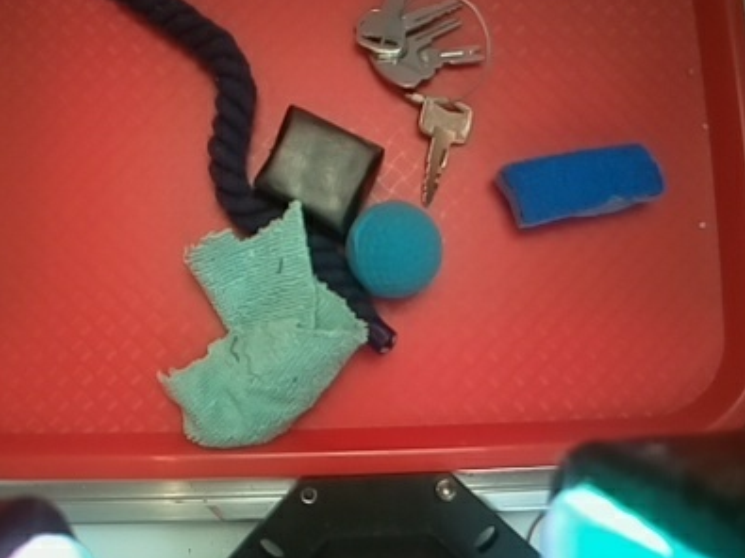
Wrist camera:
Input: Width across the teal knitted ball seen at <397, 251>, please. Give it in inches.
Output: roughly 1.6 inches
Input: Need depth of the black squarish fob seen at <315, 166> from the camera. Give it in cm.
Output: roughly 26.7 centimetres
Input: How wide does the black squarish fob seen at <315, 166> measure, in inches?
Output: roughly 1.8 inches
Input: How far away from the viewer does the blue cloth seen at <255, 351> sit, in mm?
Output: roughly 261 millimetres
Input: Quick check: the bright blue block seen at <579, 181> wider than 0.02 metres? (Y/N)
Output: Y
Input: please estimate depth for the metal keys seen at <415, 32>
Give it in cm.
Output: roughly 29.4 centimetres
